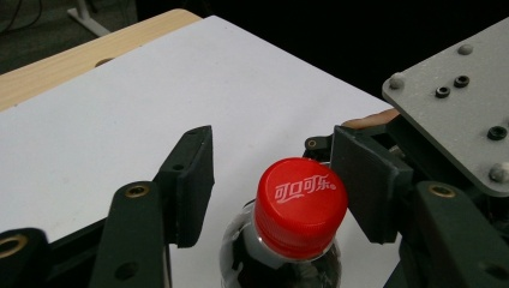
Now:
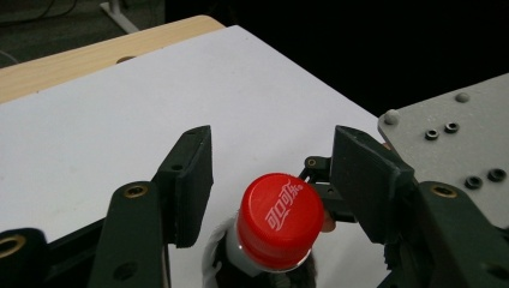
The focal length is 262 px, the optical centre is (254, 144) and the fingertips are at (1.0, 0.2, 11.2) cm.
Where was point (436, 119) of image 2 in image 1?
[443, 75]
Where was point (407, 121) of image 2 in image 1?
[413, 83]
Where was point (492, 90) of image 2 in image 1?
[494, 38]
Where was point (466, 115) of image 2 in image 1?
[473, 67]
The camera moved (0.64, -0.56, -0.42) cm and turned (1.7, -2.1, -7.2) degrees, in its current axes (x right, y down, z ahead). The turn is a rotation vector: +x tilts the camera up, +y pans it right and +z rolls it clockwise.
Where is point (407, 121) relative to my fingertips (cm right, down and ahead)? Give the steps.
Same point in image 1: (413, 83)
Lens distortion: small
With the camera's turn undone = (413, 83) rotated by (-1.7, 2.1, 7.2) degrees = (432, 111)
Parallax in x = 432 - 407 = 25 px
Pixels from centre = 432 - 254 = 178 px
Depth = (focal length * move right - pixels from centre * move ahead) / parallax = (262 * 0.64 - 178 * (-0.42)) / 25 = (167.68 - (-74.76)) / 25 = 242.44 / 25 = 9.7 cm
Right of the camera = (x - centre x) * depth / focal length = (407 - 254) * 9.7 / 262 = 5.7 cm
Down from the camera = (y - centre y) * depth / focal length = (121 - 144) * 9.7 / 262 = -0.9 cm
From the fingertips = (right, down, depth) - fingertips = (5.7, -0.9, 9.7) - (1.0, 0.2, 11.2) = (4.7, -1.1, -1.5) cm
Would closing now pinch that exact spot? maybe
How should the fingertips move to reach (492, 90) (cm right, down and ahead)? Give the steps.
Same point in image 1: (494, 38)
Lens distortion: small
With the camera's turn undone = (494, 38) rotated by (-1.7, 2.1, 7.2) degrees = (521, 75)
Parallax in x = 521 - 492 = 29 px
Pixels from centre = 521 - 254 = 267 px
Depth = (focal length * move right - pixels from centre * move ahead) / parallax = (262 * 0.64 - 267 * (-0.42)) / 29 = (167.68 - (-112.14)) / 29 = 279.82 / 29 = 9.6 cm
Right of the camera = (x - centre x) * depth / focal length = (492 - 254) * 9.6 / 262 = 8.7 cm
Down from the camera = (y - centre y) * depth / focal length = (90 - 144) * 9.6 / 262 = -2.0 cm
From the fingertips = (right, down, depth) - fingertips = (8.7, -2.0, 9.6) - (1.0, 0.2, 11.2) = (7.7, -2.2, -1.6) cm
Would closing now pinch that exact spot? no
